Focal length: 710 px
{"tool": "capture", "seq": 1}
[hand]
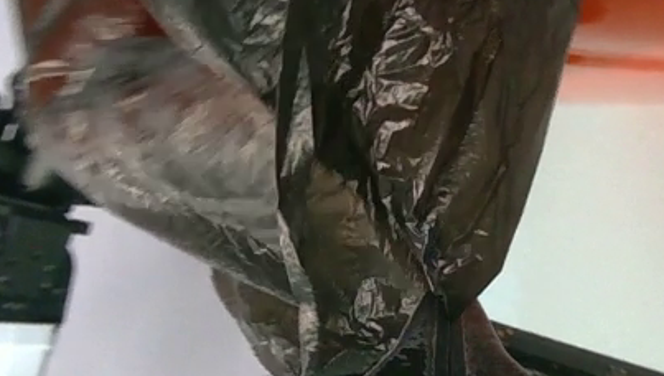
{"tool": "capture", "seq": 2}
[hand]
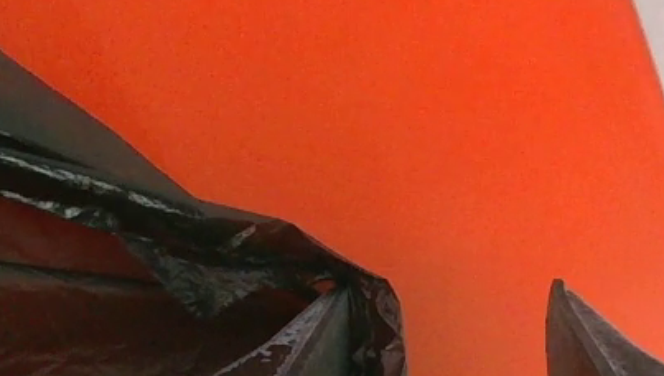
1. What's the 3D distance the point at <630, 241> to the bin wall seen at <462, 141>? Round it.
8 cm.
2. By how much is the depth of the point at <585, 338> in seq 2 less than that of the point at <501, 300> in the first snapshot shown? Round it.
53 cm.
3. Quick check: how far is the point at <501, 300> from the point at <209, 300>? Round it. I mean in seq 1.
44 cm.
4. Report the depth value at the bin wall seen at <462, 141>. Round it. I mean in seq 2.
21 cm.
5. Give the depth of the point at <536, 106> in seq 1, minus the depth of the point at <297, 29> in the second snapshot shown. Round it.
-6 cm.
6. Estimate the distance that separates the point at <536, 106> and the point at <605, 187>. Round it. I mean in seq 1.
43 cm.
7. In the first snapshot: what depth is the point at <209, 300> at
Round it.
95 cm.
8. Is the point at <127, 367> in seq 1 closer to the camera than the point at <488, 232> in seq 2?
No.
